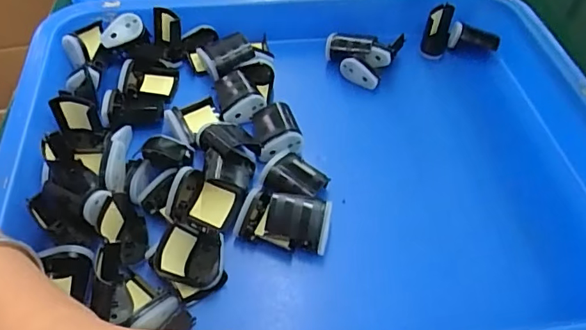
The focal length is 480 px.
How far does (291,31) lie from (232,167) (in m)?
0.165

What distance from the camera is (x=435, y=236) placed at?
364mm

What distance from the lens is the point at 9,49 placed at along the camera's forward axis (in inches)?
36.42

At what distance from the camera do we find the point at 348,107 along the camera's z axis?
1.339ft

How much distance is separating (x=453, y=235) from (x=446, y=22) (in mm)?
203

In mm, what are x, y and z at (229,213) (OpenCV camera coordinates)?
(-42, 32, 314)

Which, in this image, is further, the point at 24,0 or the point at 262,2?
the point at 24,0

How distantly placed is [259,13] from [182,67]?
3.40 inches

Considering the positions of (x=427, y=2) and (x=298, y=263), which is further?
(x=427, y=2)

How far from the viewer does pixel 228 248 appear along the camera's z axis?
1.043 ft

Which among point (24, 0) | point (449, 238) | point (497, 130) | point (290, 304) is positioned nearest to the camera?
point (290, 304)

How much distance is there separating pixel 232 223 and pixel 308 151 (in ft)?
0.280

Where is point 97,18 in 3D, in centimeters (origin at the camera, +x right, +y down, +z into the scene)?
(-16.7, -12.5, 40.9)

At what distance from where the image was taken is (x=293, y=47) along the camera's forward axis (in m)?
0.446

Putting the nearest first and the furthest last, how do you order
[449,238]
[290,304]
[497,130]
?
[290,304] < [449,238] < [497,130]

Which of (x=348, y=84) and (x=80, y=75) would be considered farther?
(x=348, y=84)

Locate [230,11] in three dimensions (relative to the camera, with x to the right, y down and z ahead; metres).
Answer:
(-0.056, -0.137, 0.428)

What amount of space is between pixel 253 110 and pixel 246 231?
10.8cm

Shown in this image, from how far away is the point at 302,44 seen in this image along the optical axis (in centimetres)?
44.7

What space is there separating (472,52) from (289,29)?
0.171 m

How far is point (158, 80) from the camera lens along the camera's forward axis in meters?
0.403

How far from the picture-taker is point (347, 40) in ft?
1.360

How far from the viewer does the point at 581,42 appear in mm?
994
